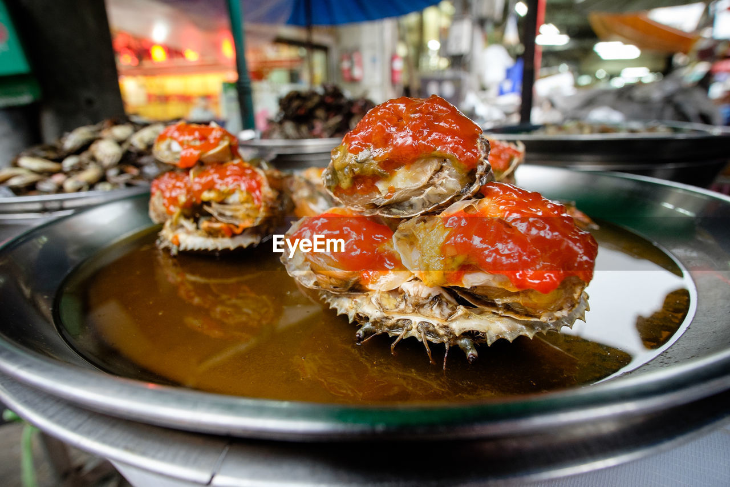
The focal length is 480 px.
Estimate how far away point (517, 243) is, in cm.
21.0
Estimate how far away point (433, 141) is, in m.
0.231
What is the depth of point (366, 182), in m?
0.245
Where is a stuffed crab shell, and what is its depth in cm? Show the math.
Position in the image: (505, 254)
Endpoints: (396, 231), (592, 275)
Size in pixels = sqrt((592 - 396)^2 + (275 - 231)^2) = 201 px
Physical size ≈ 9.0 cm
Depth = focal length * physical size / size in pixels = 480 * 9.0 / 201 = 21.5 cm
